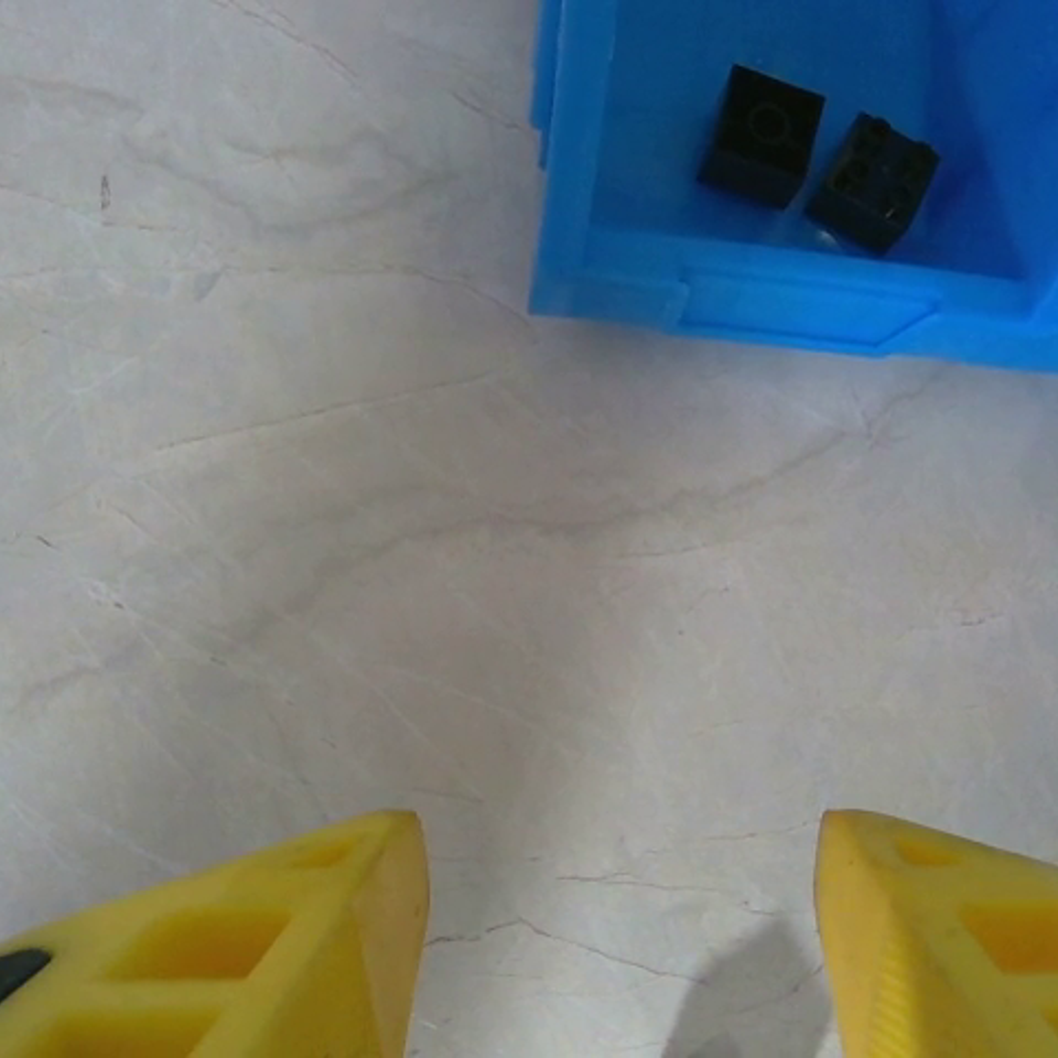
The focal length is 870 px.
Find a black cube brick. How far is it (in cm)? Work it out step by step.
Position in the image: (765, 133)
Endpoints: (717, 124), (809, 153)
Apparent size = √((809 − 717)² + (153 − 124)²) = 96 px
Actual size ≈ 3.1 cm
Depth = focal length × actual size / apparent size = 870 × 3.1 / 96 = 28.1 cm
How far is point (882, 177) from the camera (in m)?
0.284
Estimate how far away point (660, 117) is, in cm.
29.4
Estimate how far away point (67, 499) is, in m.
0.248
